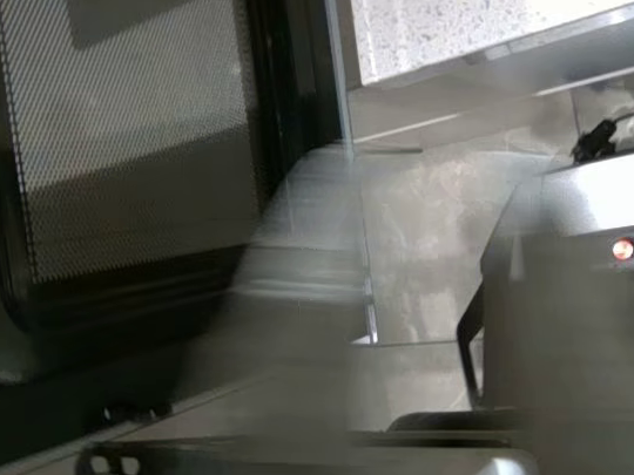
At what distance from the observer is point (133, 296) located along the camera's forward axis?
355 millimetres

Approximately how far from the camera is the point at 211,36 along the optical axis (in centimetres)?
40.9

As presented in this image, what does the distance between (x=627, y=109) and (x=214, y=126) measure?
91.9 cm

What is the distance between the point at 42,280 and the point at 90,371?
0.043 metres

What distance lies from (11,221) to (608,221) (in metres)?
0.841

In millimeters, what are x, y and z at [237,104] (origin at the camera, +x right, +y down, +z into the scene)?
(-43, -74, 419)

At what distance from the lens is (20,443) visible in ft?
0.983

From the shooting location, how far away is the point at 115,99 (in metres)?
0.360

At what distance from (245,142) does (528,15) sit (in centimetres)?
17.1

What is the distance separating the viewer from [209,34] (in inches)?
16.09

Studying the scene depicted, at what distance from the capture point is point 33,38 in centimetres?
32.8

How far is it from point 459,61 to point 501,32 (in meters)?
0.040

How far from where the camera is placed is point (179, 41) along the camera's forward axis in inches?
15.43

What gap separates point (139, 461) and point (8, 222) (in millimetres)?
465

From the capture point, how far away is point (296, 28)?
1.437ft

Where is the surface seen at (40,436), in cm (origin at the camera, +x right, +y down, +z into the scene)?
(-10.7, 7.7, 30.6)

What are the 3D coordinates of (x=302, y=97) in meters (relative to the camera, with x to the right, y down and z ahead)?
(-0.008, -0.082, 0.441)

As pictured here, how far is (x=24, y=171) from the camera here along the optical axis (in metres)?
0.318
